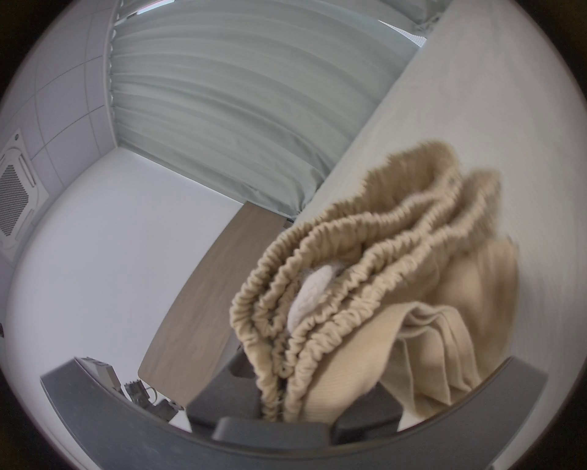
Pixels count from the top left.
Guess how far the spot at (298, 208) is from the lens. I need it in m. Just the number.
1.260
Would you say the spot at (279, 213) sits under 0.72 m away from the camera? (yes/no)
no
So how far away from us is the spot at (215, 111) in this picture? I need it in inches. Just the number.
32.2
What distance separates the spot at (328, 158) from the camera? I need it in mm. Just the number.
908
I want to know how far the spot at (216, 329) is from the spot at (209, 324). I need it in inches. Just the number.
2.0
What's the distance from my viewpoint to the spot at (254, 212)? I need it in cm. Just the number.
130.4
